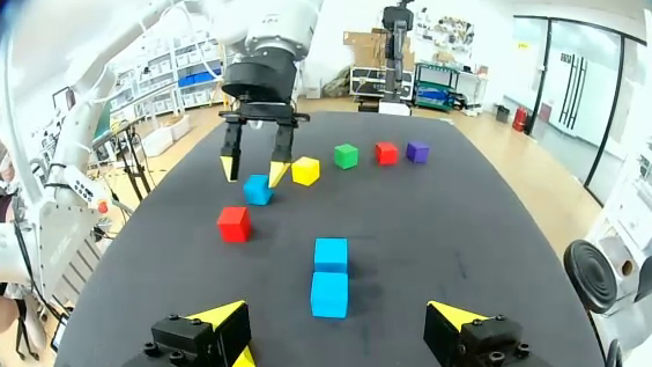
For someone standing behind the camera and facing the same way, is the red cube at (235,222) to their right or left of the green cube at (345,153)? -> Left.
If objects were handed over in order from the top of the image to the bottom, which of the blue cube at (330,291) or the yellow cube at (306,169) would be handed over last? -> The blue cube.
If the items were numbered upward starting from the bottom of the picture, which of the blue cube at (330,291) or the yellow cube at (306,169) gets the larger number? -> The yellow cube.
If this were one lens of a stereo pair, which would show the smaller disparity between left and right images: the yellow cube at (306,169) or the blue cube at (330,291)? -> The yellow cube.
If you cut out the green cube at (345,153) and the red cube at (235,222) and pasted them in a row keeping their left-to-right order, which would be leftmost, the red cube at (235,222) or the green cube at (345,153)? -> The red cube.
